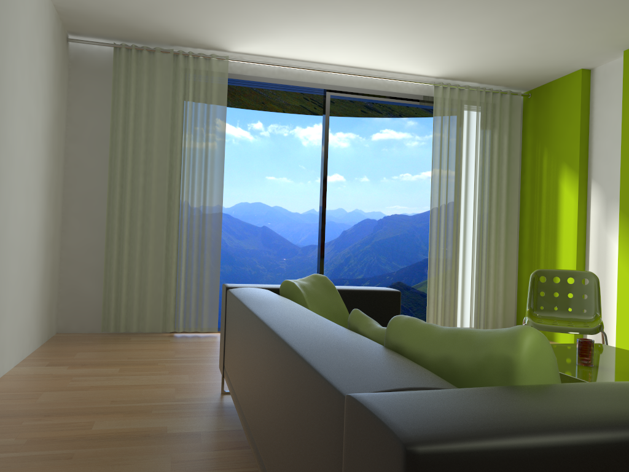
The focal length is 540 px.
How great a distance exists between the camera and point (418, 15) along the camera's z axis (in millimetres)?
4128

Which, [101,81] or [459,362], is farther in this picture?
[101,81]

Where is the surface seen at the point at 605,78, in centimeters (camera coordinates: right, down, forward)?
(268, -144, 501)

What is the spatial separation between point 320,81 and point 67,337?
3.34m

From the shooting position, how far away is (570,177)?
526 centimetres

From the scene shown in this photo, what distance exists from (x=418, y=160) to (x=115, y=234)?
8.03m

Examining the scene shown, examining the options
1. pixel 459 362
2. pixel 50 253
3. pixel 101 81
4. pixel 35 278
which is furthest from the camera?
pixel 101 81

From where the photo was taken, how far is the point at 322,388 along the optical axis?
3.41 feet

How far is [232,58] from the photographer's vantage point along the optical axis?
16.7ft

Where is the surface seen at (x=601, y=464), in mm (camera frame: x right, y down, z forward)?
(377, 300, 716)

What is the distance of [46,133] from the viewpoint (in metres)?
4.14

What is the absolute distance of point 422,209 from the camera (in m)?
11.6

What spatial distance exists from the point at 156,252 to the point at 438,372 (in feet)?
13.5

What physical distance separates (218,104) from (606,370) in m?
3.89

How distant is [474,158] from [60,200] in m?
4.05

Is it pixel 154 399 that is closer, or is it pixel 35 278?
pixel 154 399

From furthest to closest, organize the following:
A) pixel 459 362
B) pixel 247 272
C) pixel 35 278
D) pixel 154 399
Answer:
pixel 247 272 > pixel 35 278 > pixel 154 399 > pixel 459 362

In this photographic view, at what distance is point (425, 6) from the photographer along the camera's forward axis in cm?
398

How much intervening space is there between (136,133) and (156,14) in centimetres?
109

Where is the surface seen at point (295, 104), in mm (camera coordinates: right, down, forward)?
(-404, -2825, 11736)

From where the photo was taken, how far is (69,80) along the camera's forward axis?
16.0 ft

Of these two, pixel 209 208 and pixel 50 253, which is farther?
pixel 209 208

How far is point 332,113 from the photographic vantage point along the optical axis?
1182 cm
